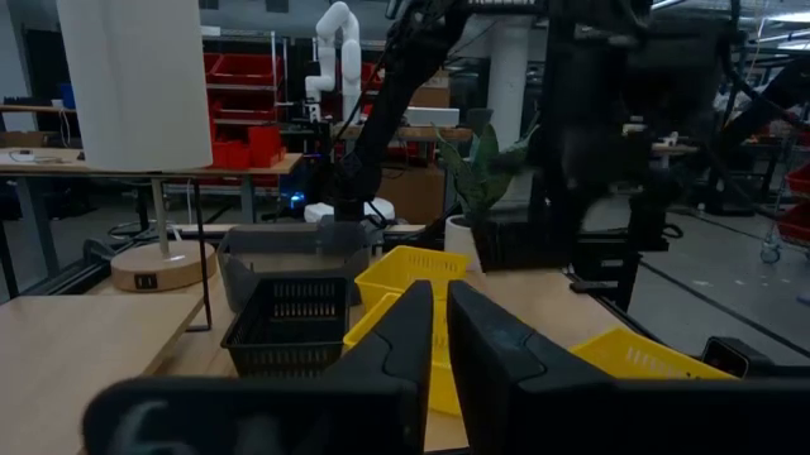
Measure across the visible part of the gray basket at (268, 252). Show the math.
Real size ≈ 19.6 cm
Opposite edges: (221, 269), (369, 260)
Apparent size = √((369 − 221)² + (269 − 260)²) = 148 px
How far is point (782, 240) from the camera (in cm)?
313.2
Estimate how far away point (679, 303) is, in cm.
231.1
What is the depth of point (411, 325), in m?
0.077
